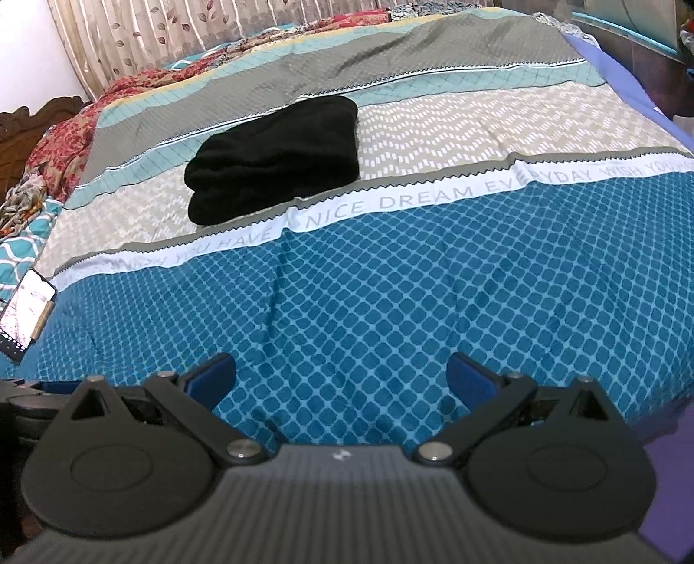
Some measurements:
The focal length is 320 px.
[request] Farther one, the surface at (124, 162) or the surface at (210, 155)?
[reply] The surface at (124, 162).
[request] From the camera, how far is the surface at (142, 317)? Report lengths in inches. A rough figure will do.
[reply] 11 inches.
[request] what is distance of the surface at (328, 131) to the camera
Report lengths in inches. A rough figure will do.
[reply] 14 inches.
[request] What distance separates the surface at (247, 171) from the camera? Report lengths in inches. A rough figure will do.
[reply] 12 inches.
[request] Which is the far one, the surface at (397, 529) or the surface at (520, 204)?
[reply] The surface at (520, 204).
